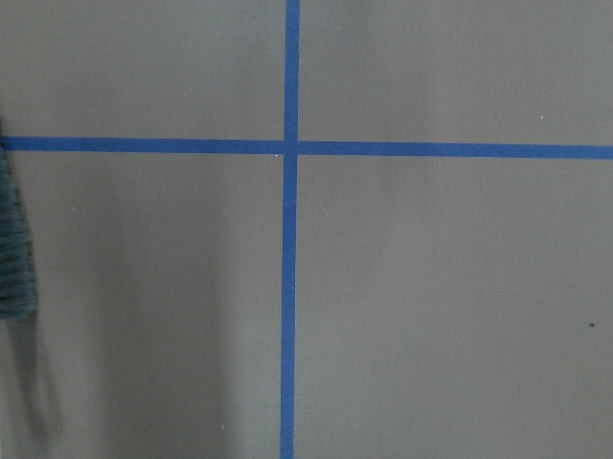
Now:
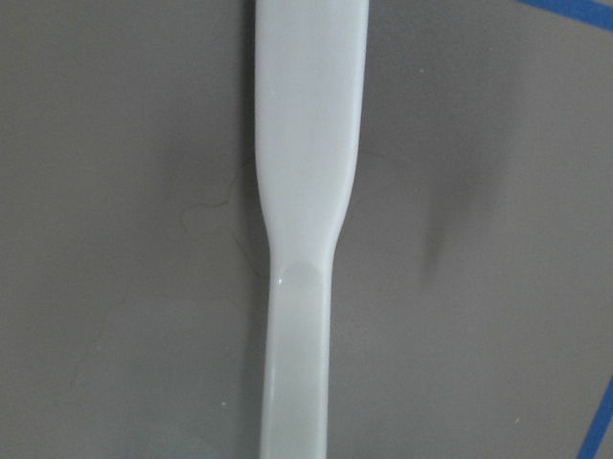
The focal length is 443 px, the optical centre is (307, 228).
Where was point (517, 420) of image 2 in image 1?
[229, 429]
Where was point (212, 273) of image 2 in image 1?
out of view
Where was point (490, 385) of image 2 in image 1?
[198, 407]
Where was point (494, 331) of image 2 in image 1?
[186, 366]
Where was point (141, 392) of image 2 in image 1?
out of view
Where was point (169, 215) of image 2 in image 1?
out of view
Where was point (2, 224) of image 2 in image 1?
out of view
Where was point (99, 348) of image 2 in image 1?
out of view
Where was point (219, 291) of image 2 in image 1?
out of view
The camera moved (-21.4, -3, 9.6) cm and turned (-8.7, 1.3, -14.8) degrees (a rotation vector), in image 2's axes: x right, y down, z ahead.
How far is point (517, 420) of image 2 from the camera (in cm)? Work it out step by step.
Match in image 1: (229, 429)
Lens distortion: small
Corrected for the turn = (229, 429) rotated by (8.7, -1.3, 14.8) degrees = (185, 328)
Parallax in x = 185 - 517 = -332 px
Pixels from centre = 185 - 307 = -122 px
Depth = (focal length · move right - pixels from centre · move ahead) / parallax = (443 · (-21.4) - (-122) · 9.6) / (-332) = (-9480.2 - (-1171.2)) / (-332) = -8309 / (-332) = 25.0 cm
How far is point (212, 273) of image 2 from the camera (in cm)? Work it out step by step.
Match in image 1: out of view, so can't triangulate
Depth by eye ≈ 22.7 cm
